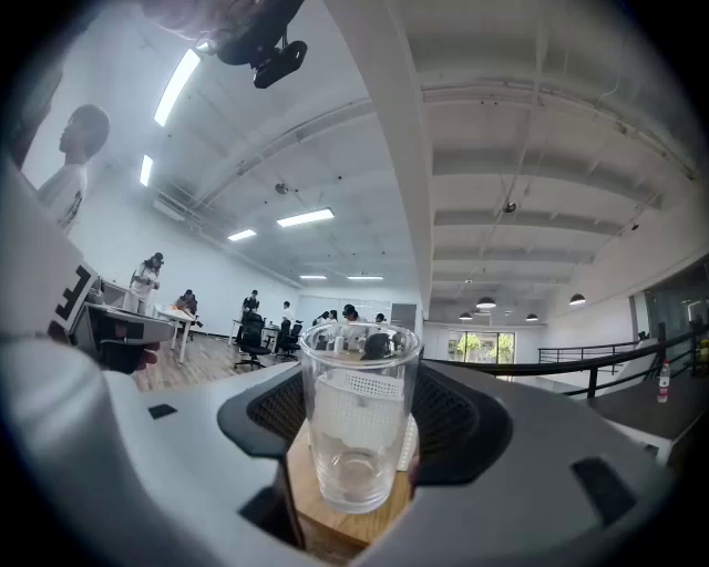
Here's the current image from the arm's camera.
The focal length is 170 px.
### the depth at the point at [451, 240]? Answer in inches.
159.3 inches.

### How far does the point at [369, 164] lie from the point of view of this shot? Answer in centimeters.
244.0 centimeters.

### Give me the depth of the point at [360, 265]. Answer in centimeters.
634.5 centimeters.

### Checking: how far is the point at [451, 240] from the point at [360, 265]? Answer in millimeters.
3334 millimeters.

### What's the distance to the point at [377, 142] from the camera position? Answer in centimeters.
204.0 centimeters.

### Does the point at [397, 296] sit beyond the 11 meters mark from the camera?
No.

